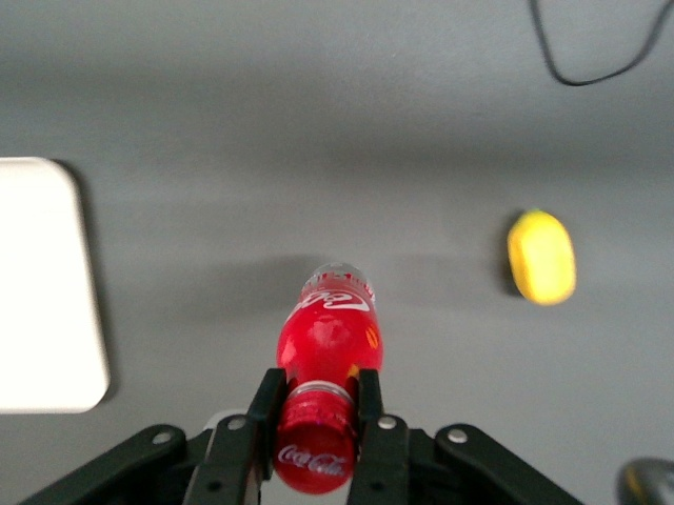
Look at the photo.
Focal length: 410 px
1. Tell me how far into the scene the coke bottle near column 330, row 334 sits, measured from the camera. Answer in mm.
~166 mm.
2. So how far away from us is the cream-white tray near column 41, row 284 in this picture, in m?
~0.406 m.
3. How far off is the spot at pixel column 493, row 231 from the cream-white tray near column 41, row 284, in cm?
~45.3 cm.
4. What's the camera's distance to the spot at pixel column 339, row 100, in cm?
~36.5 cm.
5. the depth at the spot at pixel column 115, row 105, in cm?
~36.8 cm.
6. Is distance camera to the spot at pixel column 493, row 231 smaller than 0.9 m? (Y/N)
Y.
